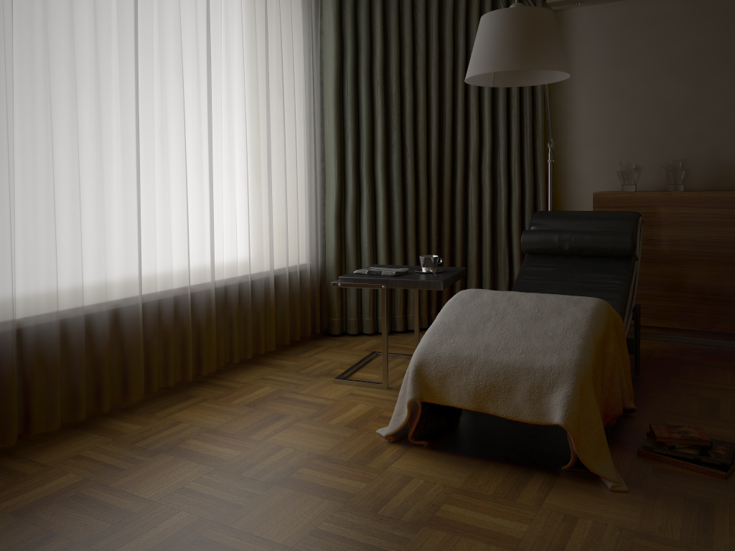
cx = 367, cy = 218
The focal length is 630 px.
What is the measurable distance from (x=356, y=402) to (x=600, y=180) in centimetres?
251

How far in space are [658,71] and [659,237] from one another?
1.15 metres

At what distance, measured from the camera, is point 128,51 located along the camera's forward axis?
8.82 feet

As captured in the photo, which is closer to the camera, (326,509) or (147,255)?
(326,509)

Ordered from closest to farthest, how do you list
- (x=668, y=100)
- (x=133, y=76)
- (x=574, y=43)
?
(x=133, y=76)
(x=668, y=100)
(x=574, y=43)

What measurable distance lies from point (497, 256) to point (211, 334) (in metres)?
2.05

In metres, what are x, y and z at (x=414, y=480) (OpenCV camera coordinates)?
(0.15, 0.85, 2.05)

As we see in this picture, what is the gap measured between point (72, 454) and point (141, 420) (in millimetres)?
352

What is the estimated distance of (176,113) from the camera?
296cm

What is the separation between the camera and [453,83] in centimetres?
422

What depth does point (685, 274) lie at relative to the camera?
3.73 meters

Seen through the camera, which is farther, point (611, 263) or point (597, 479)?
point (611, 263)

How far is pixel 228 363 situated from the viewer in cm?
331

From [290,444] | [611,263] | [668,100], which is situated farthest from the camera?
[668,100]

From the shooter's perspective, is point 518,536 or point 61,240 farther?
point 61,240

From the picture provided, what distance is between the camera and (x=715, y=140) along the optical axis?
400 centimetres

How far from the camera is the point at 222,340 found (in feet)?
10.6

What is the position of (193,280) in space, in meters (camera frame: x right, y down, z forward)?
(-0.85, 0.30, 3.08)

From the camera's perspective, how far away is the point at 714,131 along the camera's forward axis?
4001 millimetres

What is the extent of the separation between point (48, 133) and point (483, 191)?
275cm

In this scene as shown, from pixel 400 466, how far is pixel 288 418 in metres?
0.64

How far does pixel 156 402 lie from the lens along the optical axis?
2.84m

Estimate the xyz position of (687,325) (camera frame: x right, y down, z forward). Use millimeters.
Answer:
(1887, 630, 3733)
